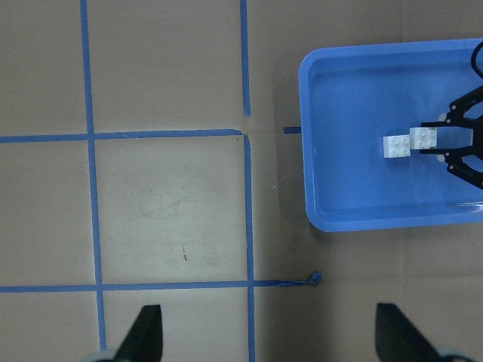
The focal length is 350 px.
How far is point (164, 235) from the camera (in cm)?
55.0
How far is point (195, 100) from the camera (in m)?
0.534
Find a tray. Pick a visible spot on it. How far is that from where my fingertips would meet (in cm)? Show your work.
Where the fingertips would meet: pixel (270, 307), depth ≈ 16.0 cm
Tray: pixel (377, 222), depth ≈ 51.9 cm
Ahead = object depth - fingertip depth = 51.9 - 16.0 = 35.9 cm
Right of the fingertips ≈ 18.7 cm
Down from the fingertips ≈ 0.3 cm
Total distance = √(ahead² + right² + down²) = √(35.9² + 18.7² + 0.3²) = 40.5 cm
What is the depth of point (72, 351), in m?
0.564
